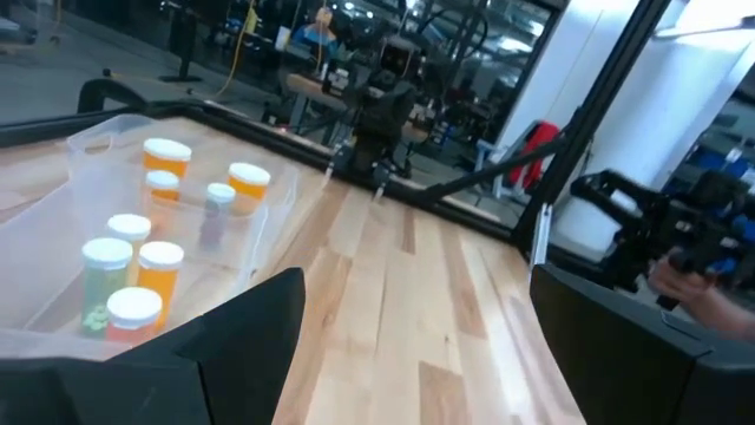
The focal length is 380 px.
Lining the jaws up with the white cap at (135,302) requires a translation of 6.0 inches left and 2.6 inches down.
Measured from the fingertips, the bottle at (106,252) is 8.9 inches away.
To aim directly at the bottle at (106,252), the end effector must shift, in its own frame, down.
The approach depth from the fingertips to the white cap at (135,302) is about 3.6 inches.
